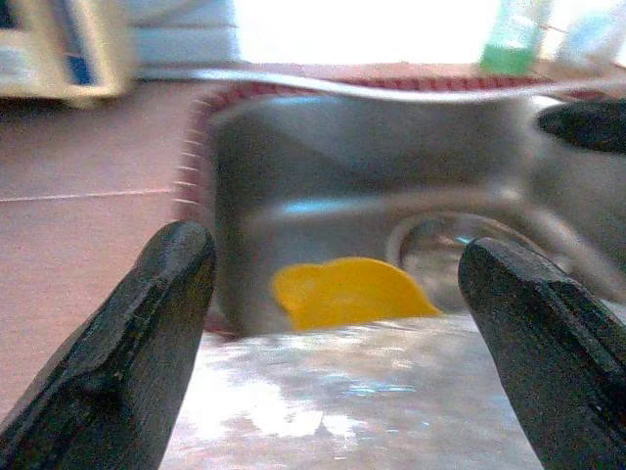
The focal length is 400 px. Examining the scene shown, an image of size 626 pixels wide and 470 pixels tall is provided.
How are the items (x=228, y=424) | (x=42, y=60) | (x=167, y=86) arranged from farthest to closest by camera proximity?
1. (x=167, y=86)
2. (x=42, y=60)
3. (x=228, y=424)

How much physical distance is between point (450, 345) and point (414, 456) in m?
0.038

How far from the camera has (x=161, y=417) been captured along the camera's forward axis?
7.1 cm

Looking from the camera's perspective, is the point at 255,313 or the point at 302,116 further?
the point at 302,116

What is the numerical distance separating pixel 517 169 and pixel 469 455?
0.440 m

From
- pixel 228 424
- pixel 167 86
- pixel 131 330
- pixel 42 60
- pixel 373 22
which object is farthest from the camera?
pixel 373 22

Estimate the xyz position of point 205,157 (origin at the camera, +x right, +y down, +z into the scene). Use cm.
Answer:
(-7.9, -5.6, 28.5)

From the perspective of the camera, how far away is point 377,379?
0.386ft

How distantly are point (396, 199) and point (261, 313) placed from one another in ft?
0.766

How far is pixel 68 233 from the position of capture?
205 mm

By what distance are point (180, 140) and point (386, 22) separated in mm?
300

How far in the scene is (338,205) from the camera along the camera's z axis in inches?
18.38

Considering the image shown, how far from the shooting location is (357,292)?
0.317 metres

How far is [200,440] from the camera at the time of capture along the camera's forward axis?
0.328 feet

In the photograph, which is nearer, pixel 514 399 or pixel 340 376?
pixel 514 399

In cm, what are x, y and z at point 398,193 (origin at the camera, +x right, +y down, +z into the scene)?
(9.8, -5.0, 47.7)

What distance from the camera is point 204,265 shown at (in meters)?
0.090

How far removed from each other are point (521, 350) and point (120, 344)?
72mm

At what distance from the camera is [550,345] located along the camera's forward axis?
69mm

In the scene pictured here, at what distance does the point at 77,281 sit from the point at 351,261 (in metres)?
0.208

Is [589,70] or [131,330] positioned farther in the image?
[589,70]

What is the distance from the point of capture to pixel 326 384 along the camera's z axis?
4.48 inches

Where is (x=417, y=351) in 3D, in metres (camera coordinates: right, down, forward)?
(0.032, 0.037, 0.126)
